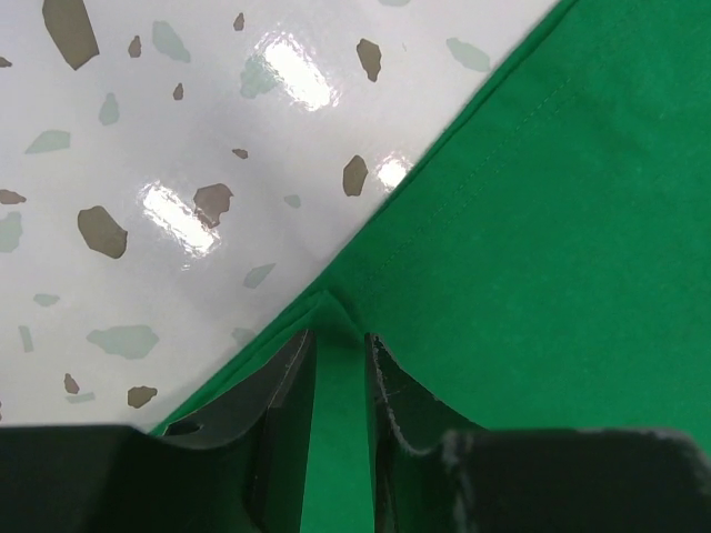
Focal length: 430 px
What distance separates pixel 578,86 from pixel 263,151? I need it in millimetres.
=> About 109mm.
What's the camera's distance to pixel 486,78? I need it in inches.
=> It's about 5.7in away.
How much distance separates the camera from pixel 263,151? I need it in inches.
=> 5.7in from the camera.
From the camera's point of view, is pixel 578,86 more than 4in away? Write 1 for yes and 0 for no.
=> 1
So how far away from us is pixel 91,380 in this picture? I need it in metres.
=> About 0.163m from the camera.
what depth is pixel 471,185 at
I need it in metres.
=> The camera is 0.153m from pixel 471,185.
